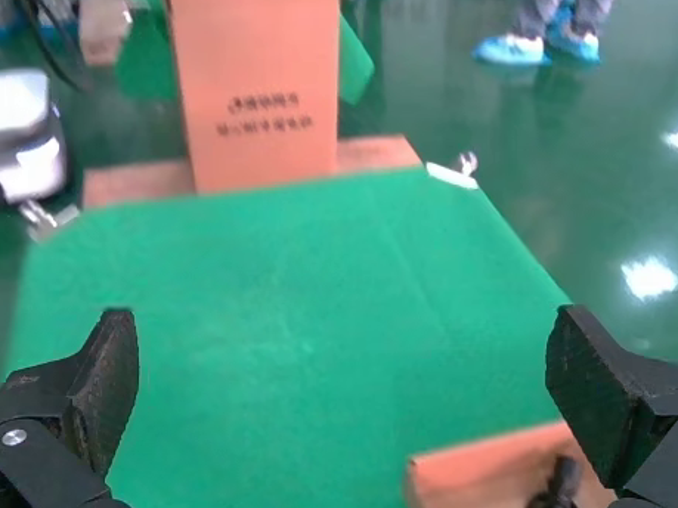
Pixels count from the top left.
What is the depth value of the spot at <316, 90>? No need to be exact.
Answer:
1.7 meters
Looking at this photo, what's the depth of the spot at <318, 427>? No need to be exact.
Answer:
0.6 meters
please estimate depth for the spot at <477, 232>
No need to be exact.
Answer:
0.8 meters
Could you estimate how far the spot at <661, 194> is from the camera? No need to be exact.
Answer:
2.2 meters
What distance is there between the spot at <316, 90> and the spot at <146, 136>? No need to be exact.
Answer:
1.0 meters
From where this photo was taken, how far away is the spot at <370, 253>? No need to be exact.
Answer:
0.8 meters
